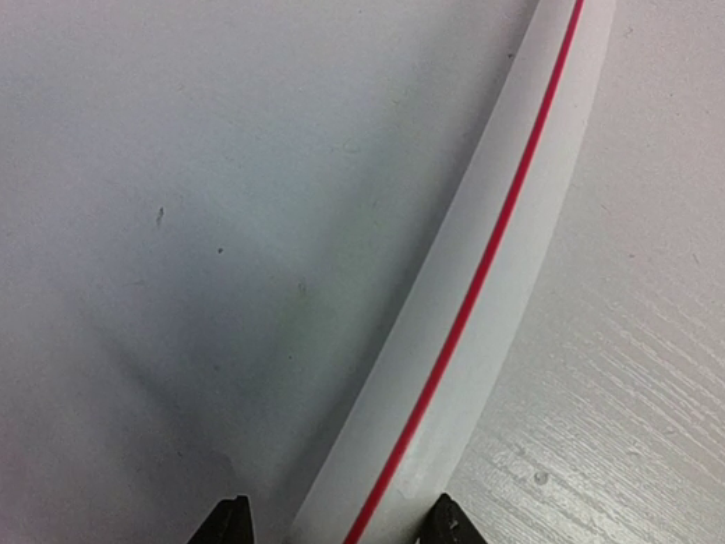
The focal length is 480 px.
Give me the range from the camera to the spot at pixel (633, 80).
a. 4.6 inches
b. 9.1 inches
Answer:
a.
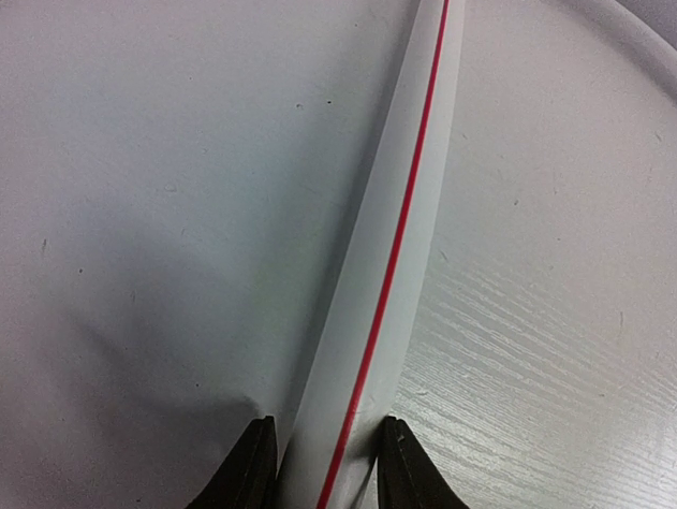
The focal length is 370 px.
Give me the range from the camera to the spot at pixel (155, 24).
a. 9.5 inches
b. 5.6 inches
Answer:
b.
